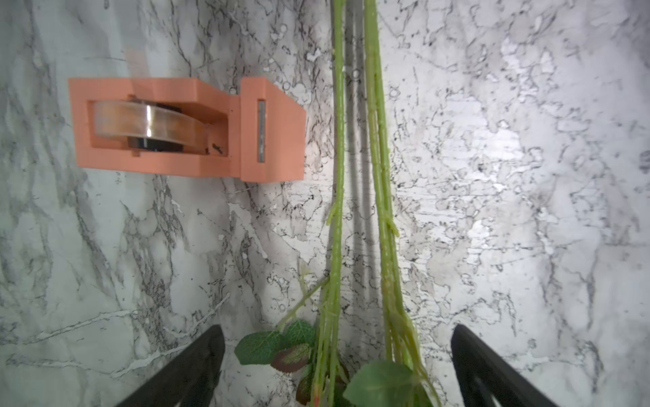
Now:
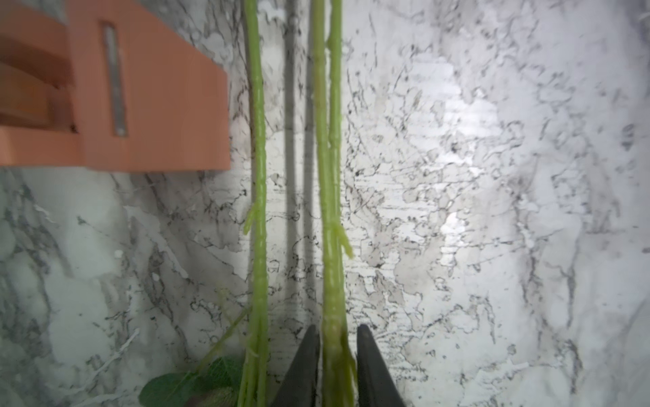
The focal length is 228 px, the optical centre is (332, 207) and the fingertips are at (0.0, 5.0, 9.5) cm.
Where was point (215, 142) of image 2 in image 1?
[296, 160]
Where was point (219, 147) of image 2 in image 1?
[298, 164]
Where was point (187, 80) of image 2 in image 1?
[288, 123]
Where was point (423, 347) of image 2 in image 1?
[449, 332]
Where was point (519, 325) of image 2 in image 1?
[539, 322]
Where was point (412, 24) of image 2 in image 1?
[447, 73]
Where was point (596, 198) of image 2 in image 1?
[614, 214]
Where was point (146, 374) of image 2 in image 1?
[231, 329]
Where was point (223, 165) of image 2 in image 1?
[300, 176]
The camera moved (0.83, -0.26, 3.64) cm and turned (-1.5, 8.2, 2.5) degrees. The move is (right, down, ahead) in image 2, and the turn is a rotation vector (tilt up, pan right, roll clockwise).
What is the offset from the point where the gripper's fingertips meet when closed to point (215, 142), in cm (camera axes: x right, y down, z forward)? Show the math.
Same point in image 1: (296, 160)
Lens distortion: small
With the camera's turn undone = (296, 160) rotated by (1.5, -8.2, -2.5) degrees = (259, 154)
Disparity in x = 259 − 215 = 44 px
Pixels from centre = 259 − 332 = -73 px
Depth = (focal length × move right − pixels from centre × move ahead) ÷ disparity = (228 × 0.83 − (-73) × 3.64) ÷ 44 = (189.24 − (-265.72)) ÷ 44 = 454.96 ÷ 44 = 10.3 cm
Right of the camera = (x − centre x) × depth ÷ focal length = (215 − 332) × 10.3 ÷ 228 = -5.3 cm
Down from the camera = (y − centre y) × depth ÷ focal length = (142 − 207) × 10.3 ÷ 228 = -2.9 cm
From the fingertips = (right, down, depth) − fingertips = (-5.3, -2.9, 10.3) − (0.0, 5.0, 9.5) = (-5.3, -7.9, 0.8) cm
Between the fingers? no
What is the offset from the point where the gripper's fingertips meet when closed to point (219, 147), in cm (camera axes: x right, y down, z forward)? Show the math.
Same point in image 1: (298, 164)
Lens distortion: small
With the camera's turn undone = (298, 164) rotated by (1.5, -8.2, -2.5) degrees = (261, 159)
Disparity in x = 261 − 219 = 42 px
Pixels from centre = 261 − 332 = -71 px
Depth = (focal length × move right − pixels from centre × move ahead) ÷ disparity = (228 × 0.83 − (-71) × 3.64) ÷ 42 = (189.24 − (-258.44)) ÷ 42 = 447.68 ÷ 42 = 10.7 cm
Right of the camera ≈ -5.3 cm
Down from the camera ≈ -2.6 cm
From the fingertips = (right, down, depth) − fingertips = (-5.3, -2.6, 10.7) − (0.0, 5.0, 9.5) = (-5.3, -7.6, 1.2) cm
Between the fingers? no
